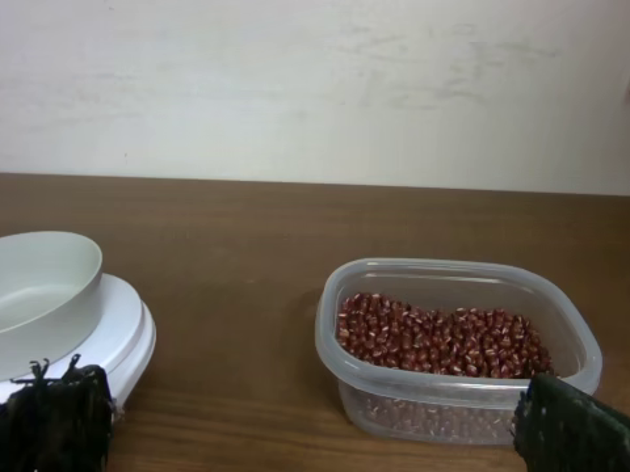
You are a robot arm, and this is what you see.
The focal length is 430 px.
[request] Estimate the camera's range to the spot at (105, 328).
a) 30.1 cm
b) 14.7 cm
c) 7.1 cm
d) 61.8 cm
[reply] a) 30.1 cm
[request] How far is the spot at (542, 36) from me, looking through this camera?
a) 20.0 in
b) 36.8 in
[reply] a) 20.0 in
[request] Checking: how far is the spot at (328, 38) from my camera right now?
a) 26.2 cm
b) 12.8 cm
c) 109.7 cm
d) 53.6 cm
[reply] d) 53.6 cm
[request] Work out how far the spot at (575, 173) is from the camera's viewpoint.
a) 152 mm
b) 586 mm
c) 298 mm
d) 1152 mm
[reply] b) 586 mm
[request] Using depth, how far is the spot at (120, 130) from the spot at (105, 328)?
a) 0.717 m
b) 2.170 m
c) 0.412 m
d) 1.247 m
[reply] c) 0.412 m
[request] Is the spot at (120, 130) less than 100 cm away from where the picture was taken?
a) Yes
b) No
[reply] a) Yes
